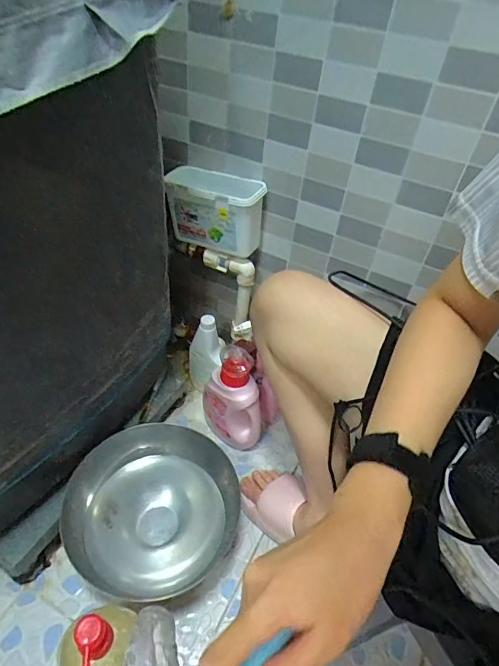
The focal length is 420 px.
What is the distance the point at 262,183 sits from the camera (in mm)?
714

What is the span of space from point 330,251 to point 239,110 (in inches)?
11.33

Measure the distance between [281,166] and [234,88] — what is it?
0.152m

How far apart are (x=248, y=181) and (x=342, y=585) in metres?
0.632

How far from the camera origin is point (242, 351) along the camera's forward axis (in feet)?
2.403

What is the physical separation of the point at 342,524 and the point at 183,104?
0.747 m

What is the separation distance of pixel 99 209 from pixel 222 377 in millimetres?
365

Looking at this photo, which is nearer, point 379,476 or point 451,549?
point 379,476

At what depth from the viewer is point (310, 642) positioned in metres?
0.238

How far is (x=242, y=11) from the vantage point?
2.004 feet

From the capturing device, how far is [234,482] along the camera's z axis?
72.1 cm

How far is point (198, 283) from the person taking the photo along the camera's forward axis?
91.5cm

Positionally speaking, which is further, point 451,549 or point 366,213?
point 366,213

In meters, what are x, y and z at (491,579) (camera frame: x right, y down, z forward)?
(0.202, 0.205, 0.349)

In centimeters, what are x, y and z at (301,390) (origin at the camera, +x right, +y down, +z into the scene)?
(7.3, 8.1, 58.8)

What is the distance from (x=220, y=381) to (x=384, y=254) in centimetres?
36.7

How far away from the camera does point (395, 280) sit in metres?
0.711

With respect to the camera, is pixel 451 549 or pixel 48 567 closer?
pixel 451 549

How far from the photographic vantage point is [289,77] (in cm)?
63.8

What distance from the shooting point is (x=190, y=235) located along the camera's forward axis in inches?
31.28

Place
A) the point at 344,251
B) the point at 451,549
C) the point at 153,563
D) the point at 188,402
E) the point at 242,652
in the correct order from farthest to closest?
the point at 188,402 → the point at 344,251 → the point at 153,563 → the point at 451,549 → the point at 242,652

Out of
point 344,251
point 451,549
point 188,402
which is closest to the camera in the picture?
point 451,549

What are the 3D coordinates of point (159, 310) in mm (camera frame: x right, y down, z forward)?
(-160, -40, 739)
